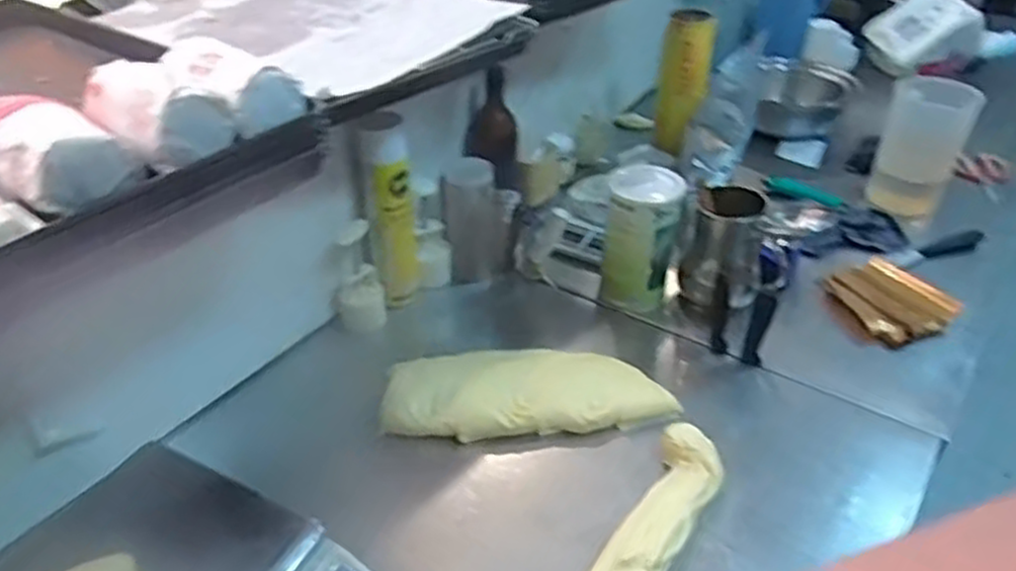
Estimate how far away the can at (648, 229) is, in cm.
119.4
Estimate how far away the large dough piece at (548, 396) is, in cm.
106.0
